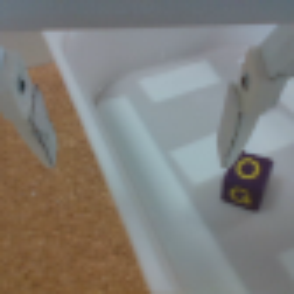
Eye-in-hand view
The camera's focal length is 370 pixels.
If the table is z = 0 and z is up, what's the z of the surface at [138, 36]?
47 millimeters
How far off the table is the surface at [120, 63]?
20 millimeters
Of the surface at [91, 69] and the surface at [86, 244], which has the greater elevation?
the surface at [91, 69]
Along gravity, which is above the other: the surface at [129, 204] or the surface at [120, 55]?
the surface at [129, 204]
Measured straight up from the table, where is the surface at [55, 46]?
92 millimeters
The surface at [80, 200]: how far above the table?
0 millimeters
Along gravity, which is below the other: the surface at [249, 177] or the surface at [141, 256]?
the surface at [249, 177]
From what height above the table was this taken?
294 millimeters
